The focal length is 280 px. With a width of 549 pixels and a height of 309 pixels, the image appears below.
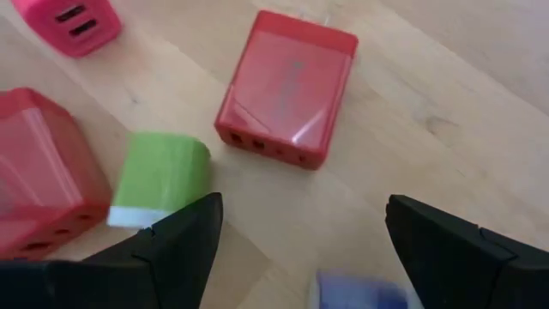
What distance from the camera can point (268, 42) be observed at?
0.110 metres

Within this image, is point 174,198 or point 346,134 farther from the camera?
point 346,134

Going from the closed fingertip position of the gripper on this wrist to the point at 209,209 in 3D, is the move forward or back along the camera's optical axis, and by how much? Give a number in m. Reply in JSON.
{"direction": "back", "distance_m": 0.020}

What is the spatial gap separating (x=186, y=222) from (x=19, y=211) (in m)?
0.061

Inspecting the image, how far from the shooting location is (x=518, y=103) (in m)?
0.135

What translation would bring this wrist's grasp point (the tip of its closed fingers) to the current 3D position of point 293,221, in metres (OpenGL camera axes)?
(-0.003, -0.009, -0.010)

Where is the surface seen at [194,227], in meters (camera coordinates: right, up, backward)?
(-0.023, -0.020, -0.078)

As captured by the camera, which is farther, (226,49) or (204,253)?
(226,49)

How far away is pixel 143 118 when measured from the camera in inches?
5.10

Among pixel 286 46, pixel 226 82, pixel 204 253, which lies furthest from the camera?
pixel 226 82

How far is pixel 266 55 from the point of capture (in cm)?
10.9

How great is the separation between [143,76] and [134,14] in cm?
3.8

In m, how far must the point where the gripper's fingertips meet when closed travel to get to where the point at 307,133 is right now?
0.028

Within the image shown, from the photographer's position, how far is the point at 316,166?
0.384 ft

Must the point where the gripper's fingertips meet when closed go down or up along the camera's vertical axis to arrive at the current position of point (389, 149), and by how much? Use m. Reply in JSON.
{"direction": "up", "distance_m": 0.021}

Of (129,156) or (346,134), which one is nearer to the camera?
(129,156)

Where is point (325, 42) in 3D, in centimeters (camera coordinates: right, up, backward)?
(2.0, 4.5, -11.0)

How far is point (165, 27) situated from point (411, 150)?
0.137m

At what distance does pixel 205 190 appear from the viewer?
4.49 inches

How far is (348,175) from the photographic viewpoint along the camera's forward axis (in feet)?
0.407

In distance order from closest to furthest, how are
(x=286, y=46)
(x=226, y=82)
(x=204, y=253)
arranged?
1. (x=204, y=253)
2. (x=286, y=46)
3. (x=226, y=82)

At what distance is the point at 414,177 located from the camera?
0.408 ft

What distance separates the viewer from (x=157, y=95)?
133mm

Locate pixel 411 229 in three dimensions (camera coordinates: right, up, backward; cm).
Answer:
(4.3, -2.3, -8.8)

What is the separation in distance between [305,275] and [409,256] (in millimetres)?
43
